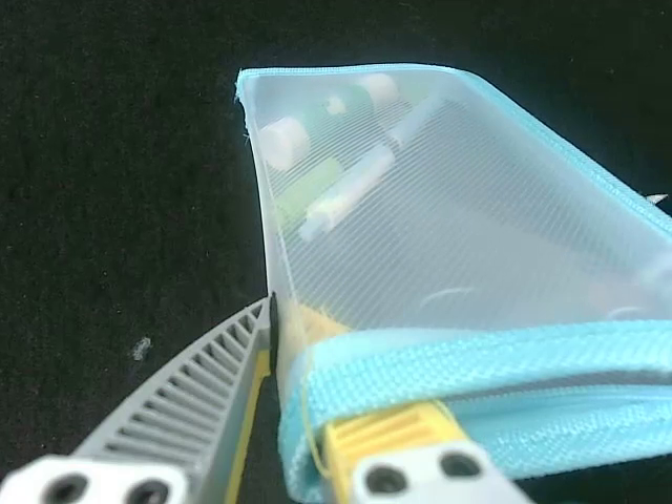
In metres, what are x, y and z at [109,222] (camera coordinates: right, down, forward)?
(-0.119, -0.013, 0.265)

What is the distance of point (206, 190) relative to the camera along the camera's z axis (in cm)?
27.3

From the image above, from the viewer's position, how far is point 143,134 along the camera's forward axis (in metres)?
0.277

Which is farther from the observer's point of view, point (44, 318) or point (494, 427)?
point (44, 318)

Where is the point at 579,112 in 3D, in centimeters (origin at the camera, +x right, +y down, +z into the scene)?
(16.2, -8.5, 30.6)

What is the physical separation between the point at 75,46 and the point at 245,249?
0.522ft

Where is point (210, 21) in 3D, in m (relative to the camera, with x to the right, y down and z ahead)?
(-0.071, -0.139, 0.297)

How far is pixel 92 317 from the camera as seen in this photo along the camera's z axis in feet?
0.836

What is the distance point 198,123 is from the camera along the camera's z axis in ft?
0.924

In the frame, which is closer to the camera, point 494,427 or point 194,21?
point 494,427

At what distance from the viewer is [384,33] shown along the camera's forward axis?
31.0 centimetres

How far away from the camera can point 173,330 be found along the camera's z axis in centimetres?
25.8

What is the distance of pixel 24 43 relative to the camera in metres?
0.286

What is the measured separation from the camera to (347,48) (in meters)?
0.306

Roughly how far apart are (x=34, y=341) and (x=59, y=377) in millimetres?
23

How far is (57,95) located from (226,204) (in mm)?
117

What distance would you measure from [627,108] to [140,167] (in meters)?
0.303

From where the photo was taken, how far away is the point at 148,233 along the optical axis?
0.870ft

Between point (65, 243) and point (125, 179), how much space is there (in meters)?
0.047

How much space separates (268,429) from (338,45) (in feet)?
0.771

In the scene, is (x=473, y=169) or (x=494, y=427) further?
(x=473, y=169)
